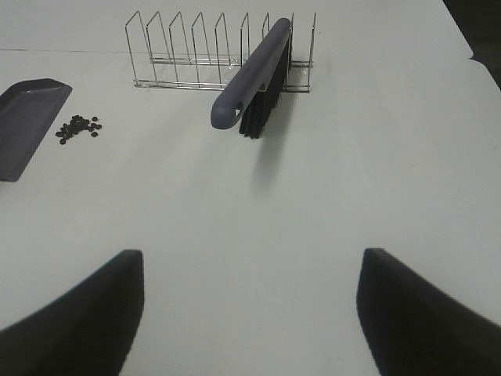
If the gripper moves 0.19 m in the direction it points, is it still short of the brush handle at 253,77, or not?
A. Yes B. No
A.

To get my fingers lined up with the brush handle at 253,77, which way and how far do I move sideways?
11 mm to the right

